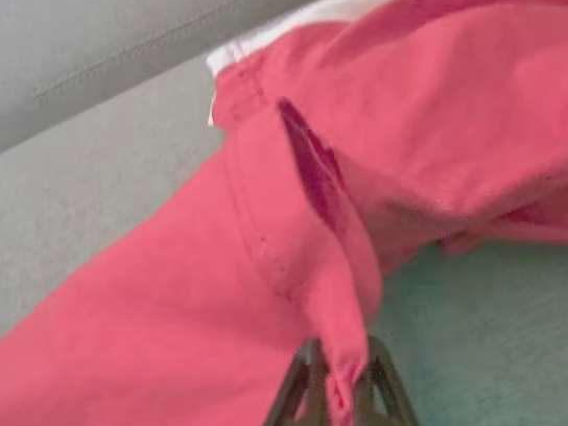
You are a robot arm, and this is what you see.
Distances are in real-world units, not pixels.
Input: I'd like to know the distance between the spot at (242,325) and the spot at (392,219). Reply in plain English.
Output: 2.1 inches
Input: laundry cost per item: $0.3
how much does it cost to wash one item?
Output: $0.3 per item
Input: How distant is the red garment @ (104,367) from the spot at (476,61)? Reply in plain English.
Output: Around 6.2 inches.
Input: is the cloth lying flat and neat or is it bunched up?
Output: it's bunched up and creased, not lying flat.
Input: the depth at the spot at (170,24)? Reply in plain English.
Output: The spot at (170,24) sits about 19.1 inches away.
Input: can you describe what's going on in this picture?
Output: a dark gripper at the bottom of the frame is pinching a piece of pinkish-red fabric. the fabric is draped over a plain grey-green surface, with a bit of white showing along the top edge. a grey padded-looking surface with a stitched seam is in the upper left.
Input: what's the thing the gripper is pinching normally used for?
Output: wearing as clothing
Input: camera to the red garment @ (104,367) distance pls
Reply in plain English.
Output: Estimated at 6.2 inches.
